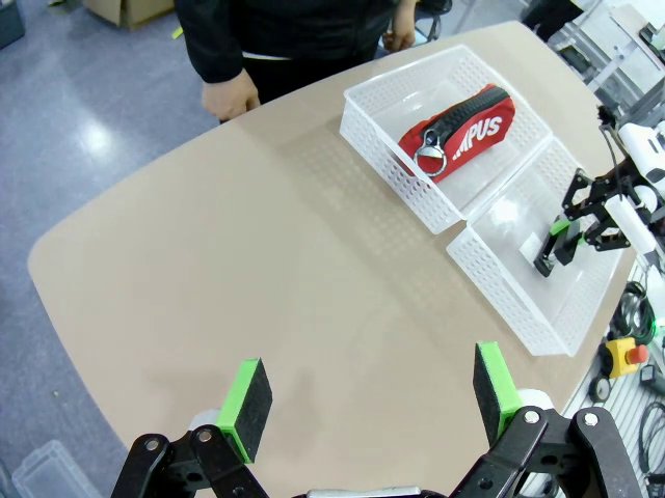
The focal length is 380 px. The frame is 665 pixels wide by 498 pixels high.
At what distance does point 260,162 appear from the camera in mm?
456

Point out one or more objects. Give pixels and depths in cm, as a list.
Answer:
- red pouch (462,131): 44.4 cm
- red button (642,354): 55.4 cm

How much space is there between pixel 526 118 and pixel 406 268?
0.344 metres

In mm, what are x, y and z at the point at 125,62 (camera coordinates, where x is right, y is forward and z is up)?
(-1072, 1551, 986)

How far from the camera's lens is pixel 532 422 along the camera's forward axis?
3.11 inches

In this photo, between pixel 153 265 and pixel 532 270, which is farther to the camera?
pixel 532 270

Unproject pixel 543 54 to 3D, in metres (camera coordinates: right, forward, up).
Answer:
(0.542, 0.769, 0.517)

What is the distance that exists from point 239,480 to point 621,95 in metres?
3.333

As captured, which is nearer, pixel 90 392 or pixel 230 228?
pixel 90 392

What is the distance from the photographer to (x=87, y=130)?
1.379m

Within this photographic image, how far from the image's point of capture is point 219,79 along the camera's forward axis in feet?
1.680

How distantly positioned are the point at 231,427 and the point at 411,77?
0.535 m

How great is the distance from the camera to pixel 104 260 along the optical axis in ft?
1.205

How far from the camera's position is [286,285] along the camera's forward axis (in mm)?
410

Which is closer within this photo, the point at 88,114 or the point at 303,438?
the point at 303,438

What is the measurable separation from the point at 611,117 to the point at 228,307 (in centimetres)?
52.1

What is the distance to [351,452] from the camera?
1.182 feet

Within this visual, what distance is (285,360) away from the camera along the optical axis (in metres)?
0.380
